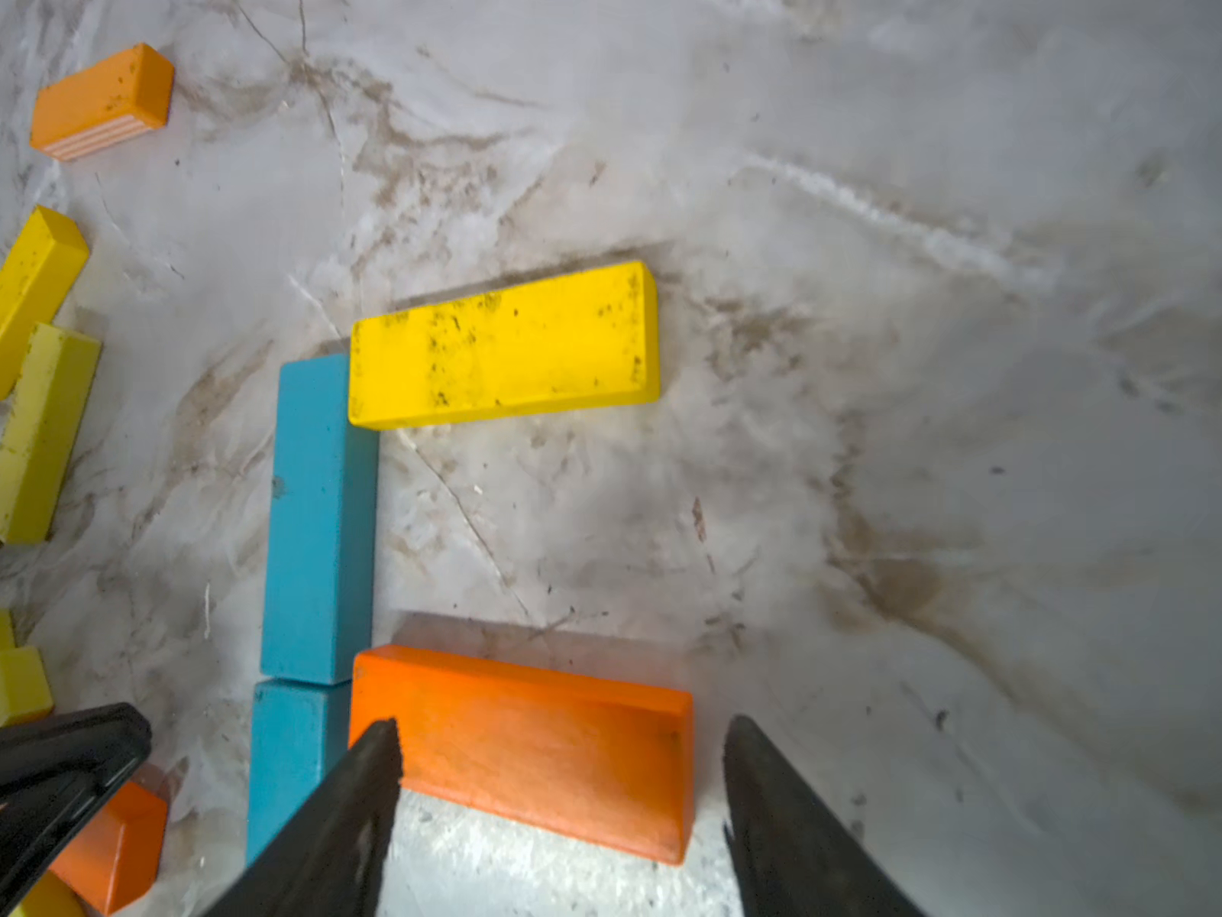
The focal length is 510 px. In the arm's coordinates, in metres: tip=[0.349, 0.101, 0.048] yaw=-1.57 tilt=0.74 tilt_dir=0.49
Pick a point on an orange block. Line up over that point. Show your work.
Orange block: pixel (522, 739)
Where the gripper would land: (598, 720)
Gap right in the image ≈ -0.018 m
Gap up in the image ≈ -0.006 m
Image right, in the arm's axes = (cos(yaw), sin(yaw)) = (cos(-1.57), sin(-1.57)) = (0.001, -1.000)
Image up, in the arm's axes = (-sin(yaw), cos(yaw)) = (1.000, 0.001)
Move = gap right × image right + gap up × image up = -0.018 × (0.001, -1.000) + (-0.006) × (1.000, 0.001) = (-0.006, 0.018) m
Goal = tip + move = (0.349, 0.101) + (-0.006, 0.018) = (0.343, 0.119) m
Distance to move = √((-0.006)² + 0.018²) = 0.019 m
Lined up before the move (within 0.02 m)? 0.019 < 0.02, so yes
